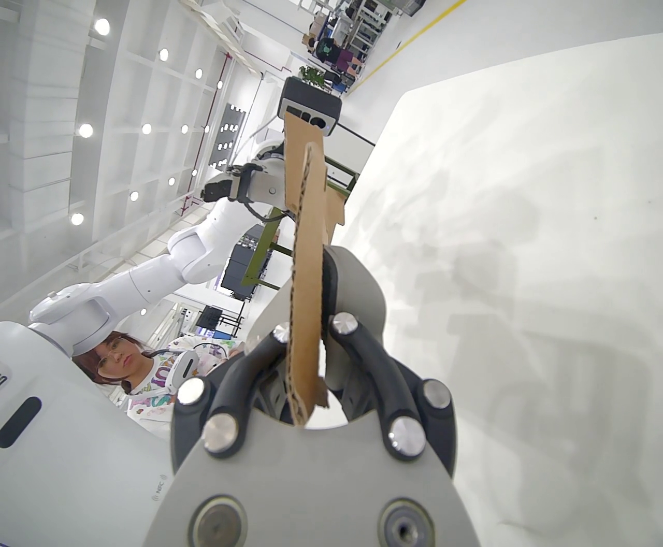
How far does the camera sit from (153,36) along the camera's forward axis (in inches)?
153.05

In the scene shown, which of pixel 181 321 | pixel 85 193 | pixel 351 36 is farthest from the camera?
pixel 181 321

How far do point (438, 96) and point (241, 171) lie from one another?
13.47 inches

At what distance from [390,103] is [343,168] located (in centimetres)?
173.6

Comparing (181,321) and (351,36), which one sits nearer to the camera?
(351,36)

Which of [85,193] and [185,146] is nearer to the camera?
[85,193]

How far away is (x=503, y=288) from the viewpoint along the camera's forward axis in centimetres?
18.8

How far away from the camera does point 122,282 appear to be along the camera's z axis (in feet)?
1.667

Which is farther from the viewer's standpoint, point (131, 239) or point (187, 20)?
point (131, 239)

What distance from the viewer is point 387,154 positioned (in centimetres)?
51.6

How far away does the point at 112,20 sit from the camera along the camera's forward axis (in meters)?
3.203

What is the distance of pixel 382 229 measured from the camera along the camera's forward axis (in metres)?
0.421

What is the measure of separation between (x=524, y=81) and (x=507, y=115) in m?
0.037

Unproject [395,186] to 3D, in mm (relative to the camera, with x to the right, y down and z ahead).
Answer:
(120, -129, 429)

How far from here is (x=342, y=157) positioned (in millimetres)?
1469

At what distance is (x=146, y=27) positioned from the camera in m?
3.677

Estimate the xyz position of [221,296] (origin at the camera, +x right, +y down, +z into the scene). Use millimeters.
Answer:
(-2271, 788, 5253)

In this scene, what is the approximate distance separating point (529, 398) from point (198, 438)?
185 mm

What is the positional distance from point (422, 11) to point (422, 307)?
344.0 centimetres

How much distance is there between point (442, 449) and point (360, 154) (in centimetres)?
154.7

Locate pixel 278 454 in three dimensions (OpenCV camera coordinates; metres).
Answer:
(-0.011, 0.045, 0.055)

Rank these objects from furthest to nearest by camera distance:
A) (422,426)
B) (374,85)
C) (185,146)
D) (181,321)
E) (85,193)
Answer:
(185,146), (181,321), (85,193), (374,85), (422,426)

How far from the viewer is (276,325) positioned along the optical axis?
9.0 centimetres
